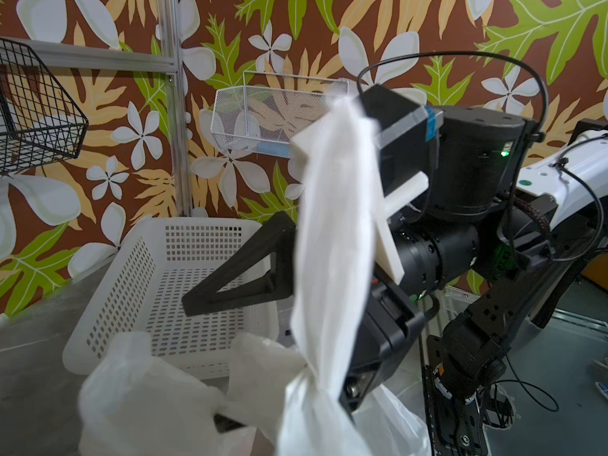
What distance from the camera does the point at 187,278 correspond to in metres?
0.610

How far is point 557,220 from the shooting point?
0.755ft

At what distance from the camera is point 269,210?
2.623 feet

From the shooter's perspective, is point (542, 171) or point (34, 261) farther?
point (34, 261)

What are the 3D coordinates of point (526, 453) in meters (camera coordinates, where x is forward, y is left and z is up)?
(0.393, -0.346, -0.329)

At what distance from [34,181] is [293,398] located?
0.638 metres

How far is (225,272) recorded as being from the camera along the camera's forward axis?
159 mm

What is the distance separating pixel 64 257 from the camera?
0.574 metres

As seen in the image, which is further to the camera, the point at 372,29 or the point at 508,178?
the point at 372,29

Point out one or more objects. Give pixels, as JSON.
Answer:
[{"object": "long handle strap", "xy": [334, 225]}]

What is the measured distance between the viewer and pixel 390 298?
13.8 centimetres

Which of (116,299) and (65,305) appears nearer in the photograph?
(116,299)

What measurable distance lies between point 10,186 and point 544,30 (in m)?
0.942

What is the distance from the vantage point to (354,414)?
185 millimetres

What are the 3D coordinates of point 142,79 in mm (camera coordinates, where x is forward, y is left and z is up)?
(638, 370, 319)

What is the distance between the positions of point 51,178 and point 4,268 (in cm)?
16.1

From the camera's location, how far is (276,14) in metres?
0.581

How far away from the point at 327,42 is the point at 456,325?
0.572m
